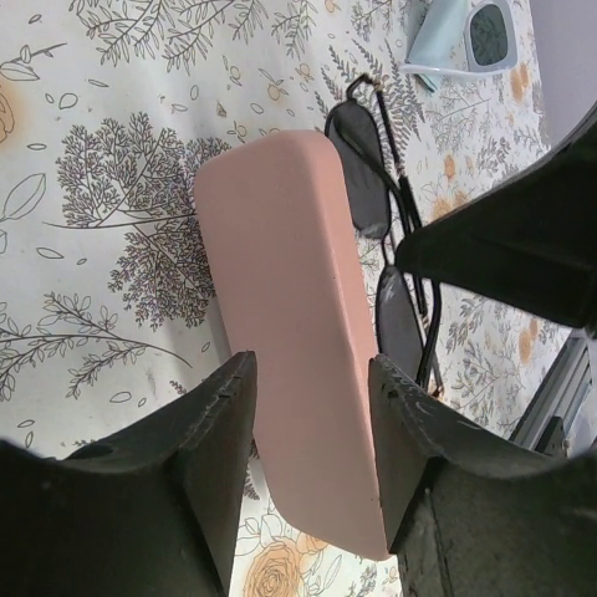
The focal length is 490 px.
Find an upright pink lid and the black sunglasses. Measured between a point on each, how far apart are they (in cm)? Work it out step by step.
Upright pink lid: at (290, 287), depth ≈ 17.1 cm
Black sunglasses: at (377, 212), depth ≈ 21.2 cm
Gap across the image ≈ 5.0 cm
Depth gap = 21.2 − 17.1 = 4.1 cm
Total distance = √(gap across the image² + depth gap²) = √(5.0² + 4.1²) = 6.5 cm
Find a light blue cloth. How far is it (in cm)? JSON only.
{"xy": [438, 31], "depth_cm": 38.5}
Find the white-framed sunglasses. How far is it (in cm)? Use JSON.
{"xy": [479, 31], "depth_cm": 44.6}
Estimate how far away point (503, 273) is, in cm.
19.8
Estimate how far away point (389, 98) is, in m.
0.348
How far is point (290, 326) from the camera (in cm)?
17.7
